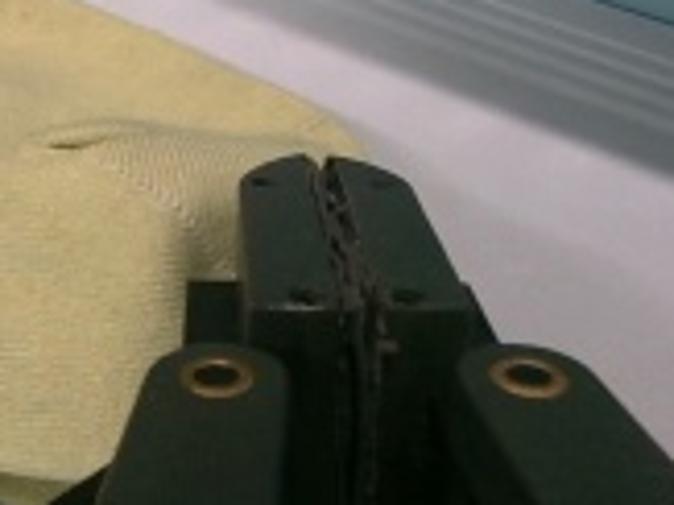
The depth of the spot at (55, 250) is 0.106 meters.
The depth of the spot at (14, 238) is 0.108 meters.
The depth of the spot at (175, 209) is 0.105 meters.
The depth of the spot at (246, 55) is 0.155 meters.
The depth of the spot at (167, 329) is 0.099 meters.
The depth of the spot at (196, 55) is 0.142 meters.
